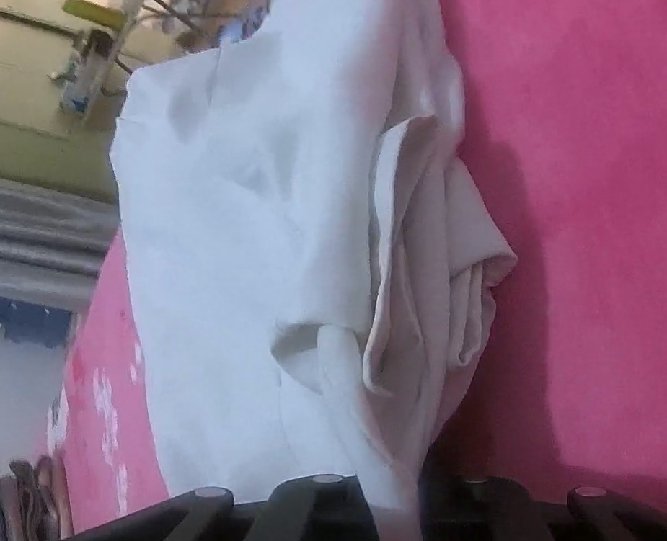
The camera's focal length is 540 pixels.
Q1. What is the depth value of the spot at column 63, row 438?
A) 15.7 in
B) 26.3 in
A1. B

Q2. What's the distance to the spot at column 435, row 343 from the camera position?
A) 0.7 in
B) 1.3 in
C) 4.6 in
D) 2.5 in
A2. C

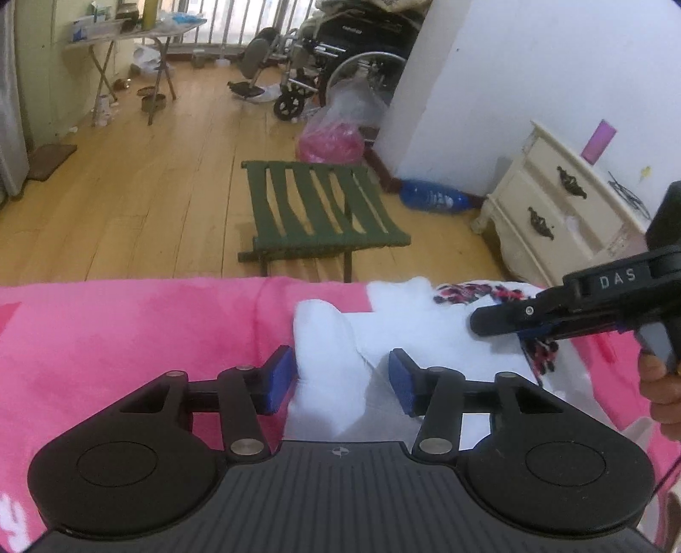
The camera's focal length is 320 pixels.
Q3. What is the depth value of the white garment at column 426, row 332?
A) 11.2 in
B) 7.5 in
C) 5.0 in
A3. B

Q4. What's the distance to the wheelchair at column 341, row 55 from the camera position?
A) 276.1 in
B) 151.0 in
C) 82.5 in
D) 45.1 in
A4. D

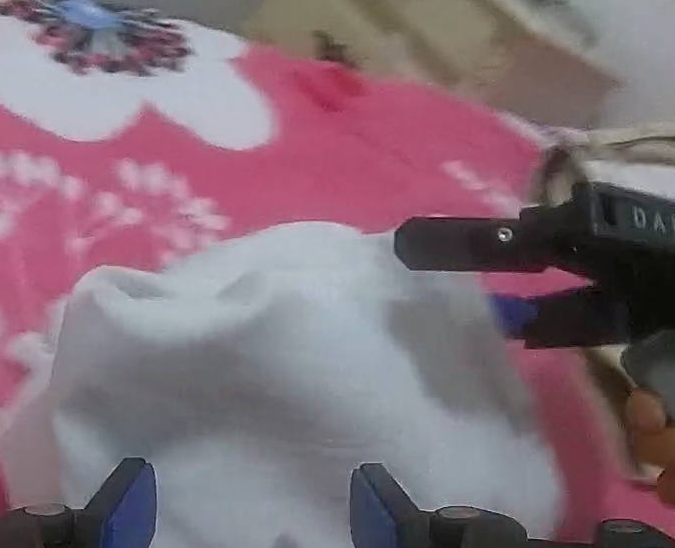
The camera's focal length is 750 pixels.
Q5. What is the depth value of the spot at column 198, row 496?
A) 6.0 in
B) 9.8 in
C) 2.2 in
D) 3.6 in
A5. A

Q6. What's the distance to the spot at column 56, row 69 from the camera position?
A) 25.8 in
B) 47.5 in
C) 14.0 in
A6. C

